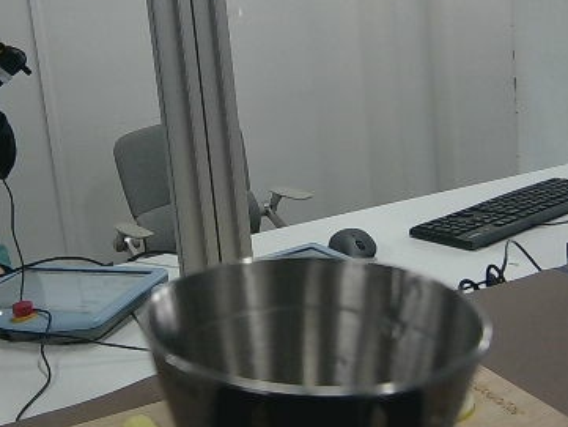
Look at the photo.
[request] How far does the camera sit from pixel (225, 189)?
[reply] Close to 0.63 m.
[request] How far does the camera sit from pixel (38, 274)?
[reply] Close to 1.21 m.
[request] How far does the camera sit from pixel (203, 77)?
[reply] Close to 0.60 m.
